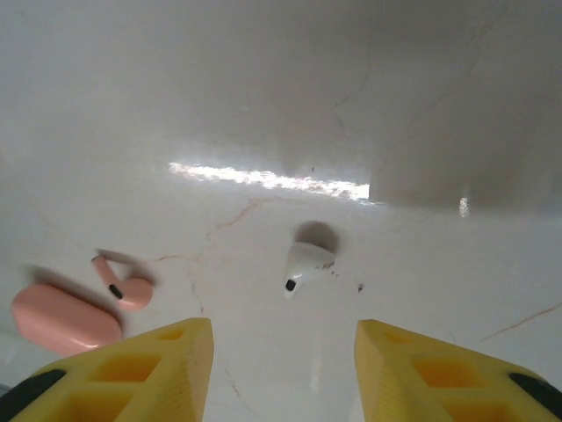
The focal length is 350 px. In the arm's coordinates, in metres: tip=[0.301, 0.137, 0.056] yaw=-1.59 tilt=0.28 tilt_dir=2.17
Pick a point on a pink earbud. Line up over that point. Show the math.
Pink earbud: pixel (133, 292)
Spot straight below the gripper: (303, 262)
Gap right in the image ~ -0.077 m
Gap up in the image ~ -0.039 m
Image right, in the arm's axes = (cos(yaw), sin(yaw)) = (cos(-1.59), sin(-1.59)) = (-0.019, -1.000)
Image up, in the arm's axes = (-sin(yaw), cos(yaw)) = (1.000, -0.019)
Move = gap right * image right + gap up * image up = -0.077 * (-0.019, -1.000) + (-0.039) * (1.000, -0.019) = (-0.038, 0.078) m
Target = tip + move = (0.301, 0.137) + (-0.038, 0.078) = (0.263, 0.215) m
Length of the move = sqrt((-0.038)**2 + 0.078**2) = 0.087 m
Lined up before the move (within 0.02 m)? 0.087 >= 0.02, so no
